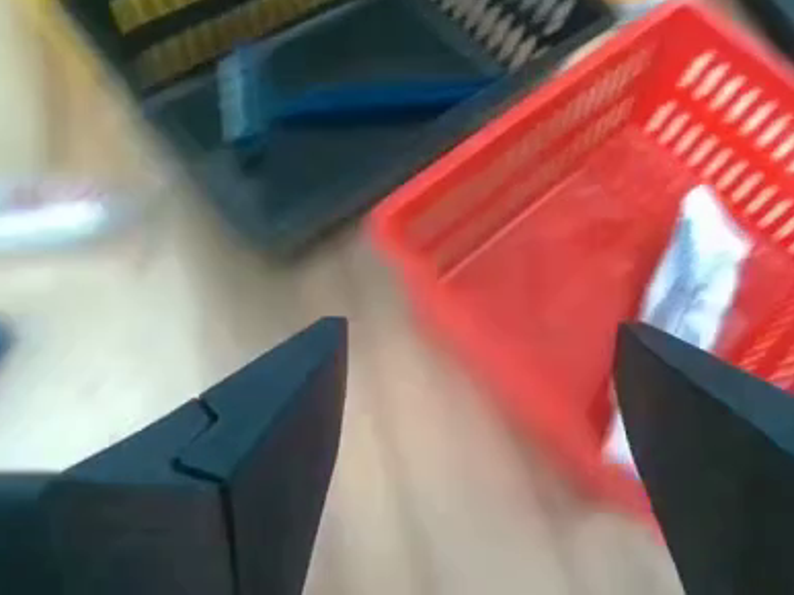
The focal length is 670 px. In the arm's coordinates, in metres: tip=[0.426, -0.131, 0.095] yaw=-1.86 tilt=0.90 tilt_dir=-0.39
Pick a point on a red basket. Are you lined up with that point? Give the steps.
Red basket: pixel (522, 234)
Where the gripper would land if it went straight down: (423, 469)
Offset right in the picture ≈ 0.035 m
Offset up in the picture ≈ 0.080 m
Picture right, in the arm's axes = (cos(yaw), sin(yaw)) = (cos(-1.86), sin(-1.86)) = (-0.285, -0.958)
Picture up, in the arm's axes = (-sin(yaw), cos(yaw)) = (0.958, -0.285)
Move = offset right × picture right + offset up × picture up = 0.035 × (-0.285, -0.958) + 0.080 × (0.958, -0.285) = (0.067, -0.056) m
New position = tip + move = (0.426, -0.131) + (0.067, -0.056) = (0.493, -0.187) m
Length of the move = √(0.067² + (-0.056)²) = 0.087 m
Lined up (within 0.02 m)? 0.087 ≥ 0.02, so no
